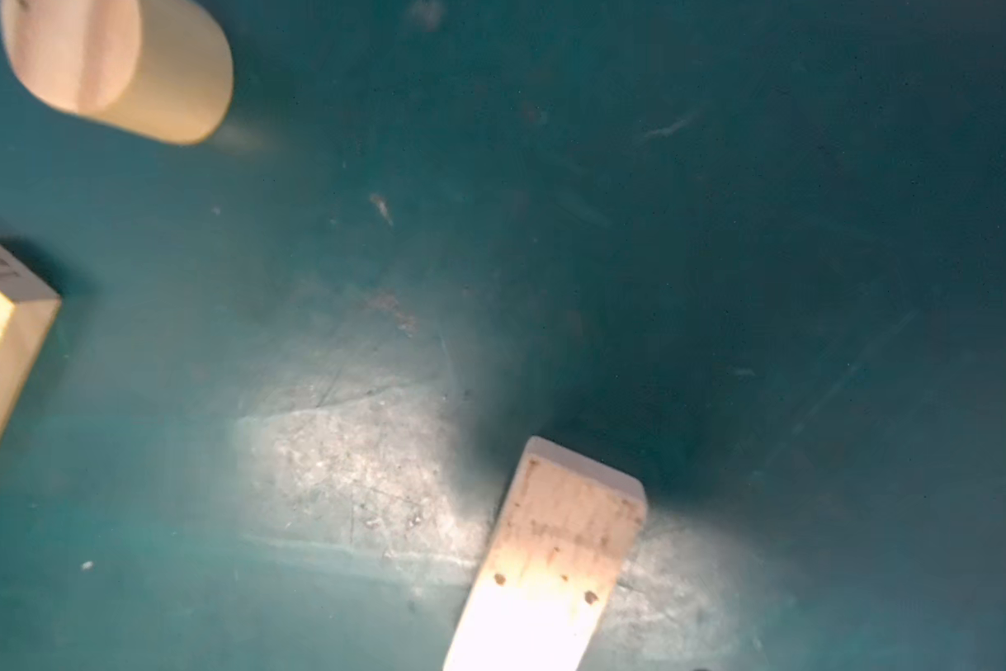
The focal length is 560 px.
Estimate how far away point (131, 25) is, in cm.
10.3
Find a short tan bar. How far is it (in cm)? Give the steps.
Location: (547, 578)
Edges: (483, 555), (606, 607)
Size in the image = sqrt((606 - 483)^2 + (607 - 555)^2) = 134 px
Actual size: about 3.0 cm
Depth = focal length * actual size / size in the image = 560 * 3.0 / 134 = 12.5 cm
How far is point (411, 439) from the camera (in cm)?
14.2
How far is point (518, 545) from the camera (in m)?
0.127
